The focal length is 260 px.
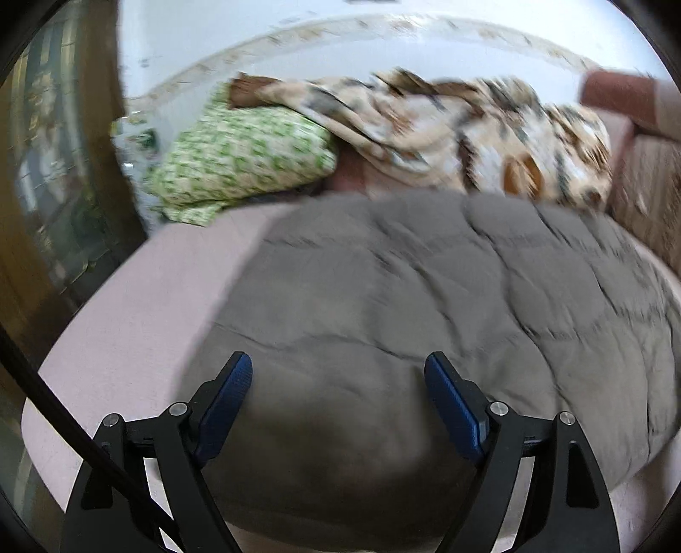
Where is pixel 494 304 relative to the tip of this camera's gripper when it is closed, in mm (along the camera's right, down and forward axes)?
(89, -23, 1)

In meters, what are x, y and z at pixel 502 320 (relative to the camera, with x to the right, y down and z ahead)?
(0.089, 0.020, 0.123)

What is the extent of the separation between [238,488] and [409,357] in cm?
10.8

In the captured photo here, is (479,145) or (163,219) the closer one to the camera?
(479,145)

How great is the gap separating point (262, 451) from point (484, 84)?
34.83 inches

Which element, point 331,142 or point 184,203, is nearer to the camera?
point 331,142

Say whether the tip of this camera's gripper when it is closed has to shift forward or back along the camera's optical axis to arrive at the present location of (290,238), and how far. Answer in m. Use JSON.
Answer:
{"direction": "forward", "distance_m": 0.100}

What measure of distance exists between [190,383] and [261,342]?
0.183 ft

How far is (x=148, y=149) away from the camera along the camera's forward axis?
674mm

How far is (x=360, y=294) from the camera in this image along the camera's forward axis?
0.532 feet

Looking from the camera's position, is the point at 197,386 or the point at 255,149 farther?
the point at 255,149

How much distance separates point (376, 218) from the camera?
0.764ft

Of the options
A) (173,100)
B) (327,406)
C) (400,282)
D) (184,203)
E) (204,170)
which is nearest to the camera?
(327,406)

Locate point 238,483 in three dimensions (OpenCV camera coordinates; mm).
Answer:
(-49, 96, 92)

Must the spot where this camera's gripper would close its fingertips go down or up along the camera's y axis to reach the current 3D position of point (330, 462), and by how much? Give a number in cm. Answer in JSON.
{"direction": "down", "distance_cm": 4.3}

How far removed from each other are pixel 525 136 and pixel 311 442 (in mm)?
720

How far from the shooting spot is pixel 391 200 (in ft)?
0.787

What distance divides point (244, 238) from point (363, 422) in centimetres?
45.4

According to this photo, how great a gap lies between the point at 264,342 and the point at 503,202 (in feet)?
0.777

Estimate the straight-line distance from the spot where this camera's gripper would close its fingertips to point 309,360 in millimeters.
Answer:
18

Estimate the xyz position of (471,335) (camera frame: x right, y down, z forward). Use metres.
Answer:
(0.068, 0.026, 0.123)

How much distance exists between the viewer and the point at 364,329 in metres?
0.143

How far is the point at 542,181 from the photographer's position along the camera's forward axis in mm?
433

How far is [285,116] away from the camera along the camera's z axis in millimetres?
475

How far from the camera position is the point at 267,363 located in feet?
0.465

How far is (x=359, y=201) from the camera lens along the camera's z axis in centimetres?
24.8

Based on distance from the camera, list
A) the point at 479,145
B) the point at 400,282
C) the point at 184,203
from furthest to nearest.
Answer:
the point at 184,203
the point at 479,145
the point at 400,282
